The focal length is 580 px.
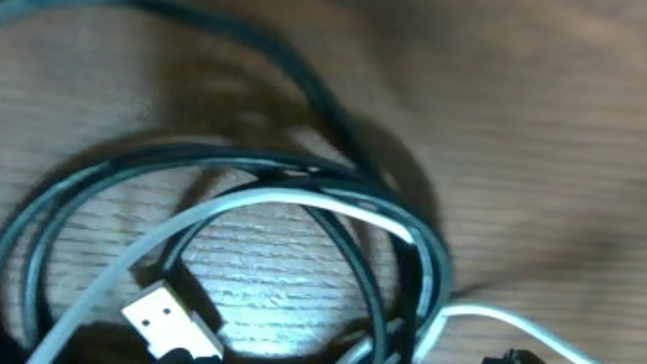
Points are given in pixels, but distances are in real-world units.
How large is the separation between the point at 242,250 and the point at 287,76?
4.8 cm

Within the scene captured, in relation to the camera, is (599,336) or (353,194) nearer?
(353,194)

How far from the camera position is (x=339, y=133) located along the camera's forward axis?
15.5cm

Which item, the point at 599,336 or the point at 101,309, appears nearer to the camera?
the point at 101,309

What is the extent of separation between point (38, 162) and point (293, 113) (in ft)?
0.209

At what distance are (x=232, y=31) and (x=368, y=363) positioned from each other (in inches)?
3.89

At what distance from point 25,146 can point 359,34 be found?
3.42 inches

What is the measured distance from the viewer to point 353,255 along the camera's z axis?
16.0cm

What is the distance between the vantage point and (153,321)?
15.6 cm

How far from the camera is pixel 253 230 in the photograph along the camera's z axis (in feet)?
0.513

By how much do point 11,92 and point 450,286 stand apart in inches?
4.93

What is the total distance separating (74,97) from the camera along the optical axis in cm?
14.4

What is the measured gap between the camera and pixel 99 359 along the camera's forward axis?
0.516 ft

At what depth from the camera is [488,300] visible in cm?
17.2

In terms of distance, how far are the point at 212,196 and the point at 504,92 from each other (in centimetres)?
8.4

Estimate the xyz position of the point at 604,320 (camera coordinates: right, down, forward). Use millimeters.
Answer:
(89, 44, 180)

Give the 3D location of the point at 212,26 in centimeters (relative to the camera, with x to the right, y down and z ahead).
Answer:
(-2.7, -3.9, 14.5)

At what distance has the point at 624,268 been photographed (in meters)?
0.177

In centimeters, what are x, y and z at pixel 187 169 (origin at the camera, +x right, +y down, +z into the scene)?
(-3.5, -0.3, 15.1)

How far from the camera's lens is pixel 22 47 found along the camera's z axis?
140mm
